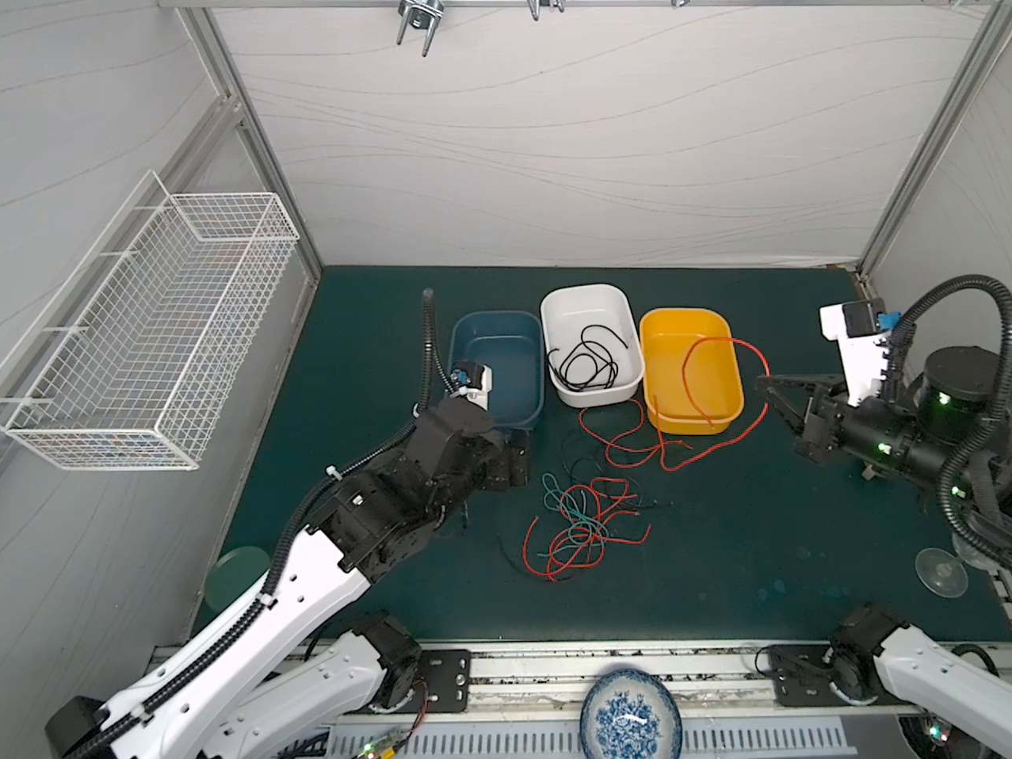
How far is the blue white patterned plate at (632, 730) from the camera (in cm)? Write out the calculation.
Physical size: about 12.4 cm
Edges: (580, 730), (685, 730)
Size in pixels = 685 - 580 = 105 px
Focal length: about 580 px
Depth = focal length * physical size / size in pixels = 580 * 12.4 / 105 = 68.5 cm
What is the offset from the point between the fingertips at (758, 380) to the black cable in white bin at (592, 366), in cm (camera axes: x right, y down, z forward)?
-15.7, 2.1, 46.1
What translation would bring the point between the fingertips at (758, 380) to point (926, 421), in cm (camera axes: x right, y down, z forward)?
7.5, 1.4, -16.4
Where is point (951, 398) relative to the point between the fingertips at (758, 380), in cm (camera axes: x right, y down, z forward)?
7.7, -0.6, -18.9
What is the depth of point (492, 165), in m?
1.076
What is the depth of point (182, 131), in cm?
85.0
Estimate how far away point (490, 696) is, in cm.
74.1
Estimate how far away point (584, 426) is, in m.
0.977
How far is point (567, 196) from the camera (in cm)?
112.3
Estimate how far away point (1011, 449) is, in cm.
41.4
